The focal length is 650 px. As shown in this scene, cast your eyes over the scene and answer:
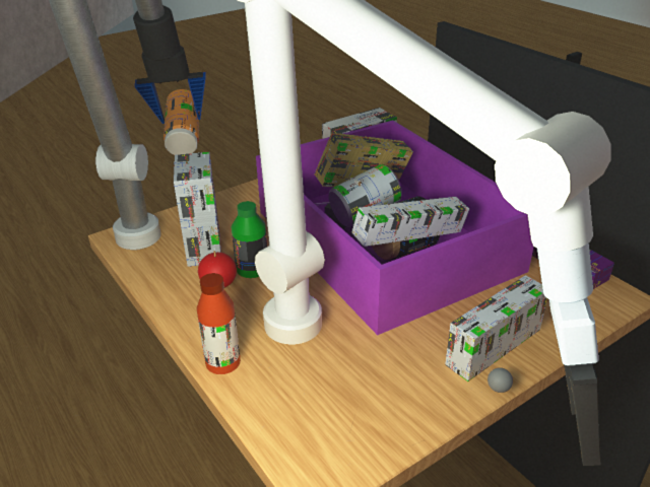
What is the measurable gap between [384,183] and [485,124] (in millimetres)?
571

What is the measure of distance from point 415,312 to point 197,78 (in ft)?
2.253

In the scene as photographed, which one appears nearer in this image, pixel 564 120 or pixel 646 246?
pixel 564 120

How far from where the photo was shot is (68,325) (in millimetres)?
2311

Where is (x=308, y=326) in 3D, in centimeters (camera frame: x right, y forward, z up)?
(-2.4, 93.1, -11.8)

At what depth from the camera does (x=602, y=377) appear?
1.422 metres

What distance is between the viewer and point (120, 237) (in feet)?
3.727

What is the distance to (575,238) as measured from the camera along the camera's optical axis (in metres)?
0.541

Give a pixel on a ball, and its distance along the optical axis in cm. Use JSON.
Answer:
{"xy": [500, 379], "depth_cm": 84.5}

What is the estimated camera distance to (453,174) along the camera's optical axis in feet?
3.822

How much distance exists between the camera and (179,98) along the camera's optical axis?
4.628ft

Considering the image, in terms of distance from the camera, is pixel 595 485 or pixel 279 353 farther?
pixel 595 485

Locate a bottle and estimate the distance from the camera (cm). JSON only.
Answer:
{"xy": [248, 238], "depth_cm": 103.2}

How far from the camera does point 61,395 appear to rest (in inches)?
80.31

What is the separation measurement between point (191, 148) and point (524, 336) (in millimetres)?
793

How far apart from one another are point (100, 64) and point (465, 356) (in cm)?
65.7

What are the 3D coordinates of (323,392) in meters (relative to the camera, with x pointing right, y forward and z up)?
(-0.002, 0.869, -0.198)

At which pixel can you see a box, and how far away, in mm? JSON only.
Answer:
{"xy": [495, 328], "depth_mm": 860}

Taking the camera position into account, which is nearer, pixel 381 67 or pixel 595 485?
pixel 381 67

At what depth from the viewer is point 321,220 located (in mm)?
1012
